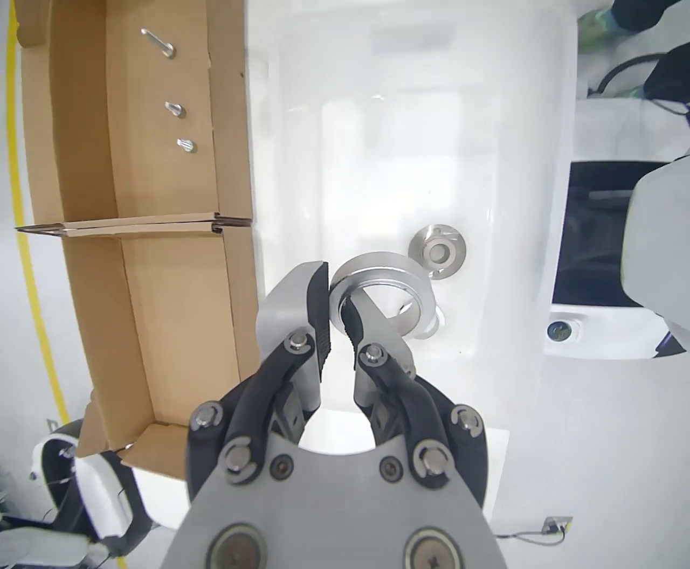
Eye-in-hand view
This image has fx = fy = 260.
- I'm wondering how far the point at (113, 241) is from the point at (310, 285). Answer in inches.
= 15.0
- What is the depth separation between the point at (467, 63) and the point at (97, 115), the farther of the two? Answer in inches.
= 2.9
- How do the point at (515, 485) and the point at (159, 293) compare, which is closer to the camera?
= point at (159, 293)
